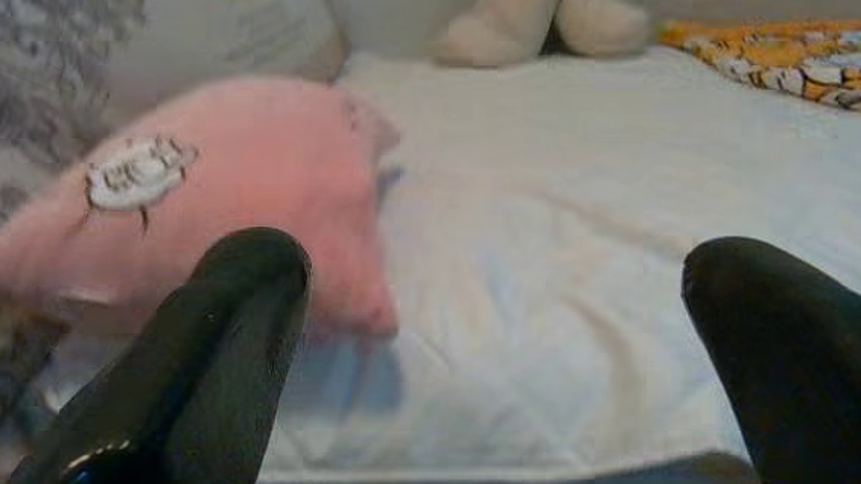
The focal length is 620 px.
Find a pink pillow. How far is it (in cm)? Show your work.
Position in the image: (222, 195)
Opposite edges: (27, 203), (378, 207)
Apparent span = sqrt((378 - 27)**2 + (207 - 203)**2) = 351 px
Actual span ~ 23.7 cm
Distance = focal length * actual span / apparent span = 620 * 23.7 / 351 = 41.9 cm
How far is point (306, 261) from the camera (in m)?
0.10
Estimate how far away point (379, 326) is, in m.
0.39
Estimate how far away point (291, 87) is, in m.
0.60
